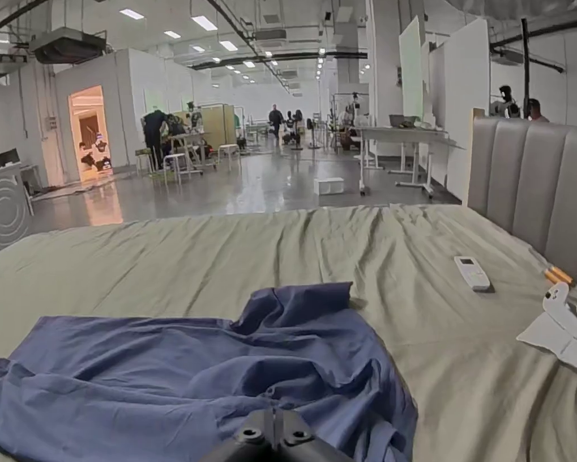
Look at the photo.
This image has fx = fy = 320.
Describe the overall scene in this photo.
A crumpled blue garment or cloth lies on a wide surface covered with a wrinkled beige sheet, with a white remote control off to the right. Behind it is a large, open indoor workspace with a shiny grey floor, tables, stools and several people. Rows of ceiling lights and exposed pipes run overhead.
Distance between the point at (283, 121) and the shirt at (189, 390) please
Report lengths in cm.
approximately 748 cm
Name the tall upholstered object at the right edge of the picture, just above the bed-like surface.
It is a grey padded headboard with vertical panels.
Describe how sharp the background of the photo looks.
Soft and slightly blurry
